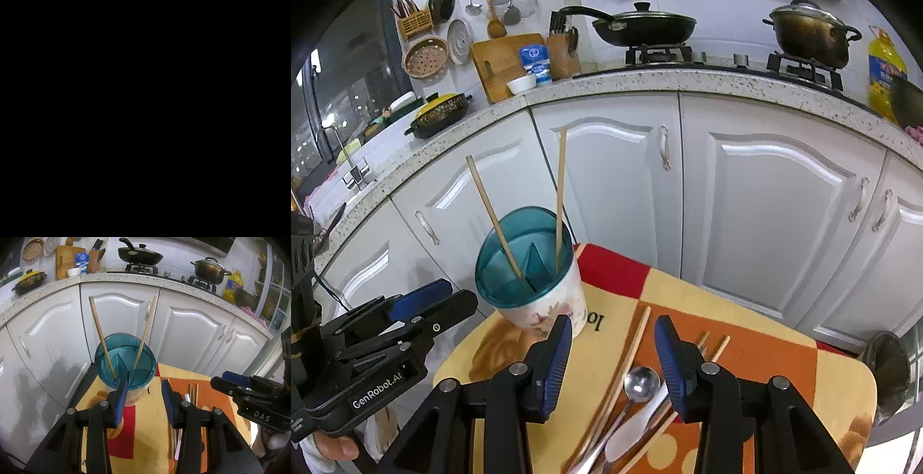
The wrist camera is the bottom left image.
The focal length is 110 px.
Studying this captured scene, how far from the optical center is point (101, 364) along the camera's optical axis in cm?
20.9

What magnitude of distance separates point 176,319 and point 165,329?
0.084m

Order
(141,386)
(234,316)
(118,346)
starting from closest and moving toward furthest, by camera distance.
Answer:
(141,386), (118,346), (234,316)

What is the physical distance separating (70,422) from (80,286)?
68.6 cm

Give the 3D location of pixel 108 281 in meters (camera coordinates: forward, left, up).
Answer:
(0.435, 0.173, 0.363)

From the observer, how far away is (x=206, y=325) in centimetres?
53.1

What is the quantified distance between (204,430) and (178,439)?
85mm

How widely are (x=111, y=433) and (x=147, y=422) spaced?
91 millimetres

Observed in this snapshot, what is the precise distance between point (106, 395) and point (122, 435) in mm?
116

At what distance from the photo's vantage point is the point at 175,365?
30.55 inches

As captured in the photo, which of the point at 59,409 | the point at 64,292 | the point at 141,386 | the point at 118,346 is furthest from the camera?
the point at 59,409

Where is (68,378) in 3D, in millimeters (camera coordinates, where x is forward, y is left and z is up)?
(599, 488, -144)

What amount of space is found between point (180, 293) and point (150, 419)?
20.39 inches

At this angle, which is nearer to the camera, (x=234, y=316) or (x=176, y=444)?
(x=176, y=444)

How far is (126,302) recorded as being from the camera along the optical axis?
52.6 centimetres

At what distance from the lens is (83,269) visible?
561 millimetres

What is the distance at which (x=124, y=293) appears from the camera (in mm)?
493

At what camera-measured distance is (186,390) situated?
32.2 centimetres

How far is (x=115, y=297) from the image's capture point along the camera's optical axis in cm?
51.2

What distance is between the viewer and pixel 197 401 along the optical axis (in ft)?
0.959

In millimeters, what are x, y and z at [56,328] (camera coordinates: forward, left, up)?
(414, 428, 133)

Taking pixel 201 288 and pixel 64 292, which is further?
pixel 201 288
